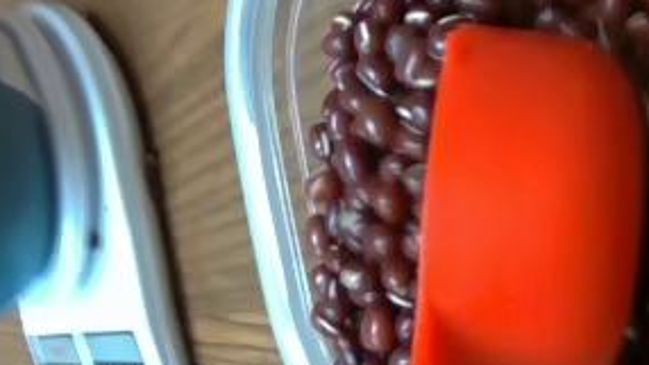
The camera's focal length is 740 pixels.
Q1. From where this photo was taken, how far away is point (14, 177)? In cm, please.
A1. 30.6 cm

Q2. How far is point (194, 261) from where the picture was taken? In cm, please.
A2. 32.5 cm

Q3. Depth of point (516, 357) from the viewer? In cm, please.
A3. 9.5 cm

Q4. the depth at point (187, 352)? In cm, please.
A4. 33.9 cm

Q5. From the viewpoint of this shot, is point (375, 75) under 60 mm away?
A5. no

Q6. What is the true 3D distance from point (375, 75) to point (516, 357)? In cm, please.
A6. 5.6 cm

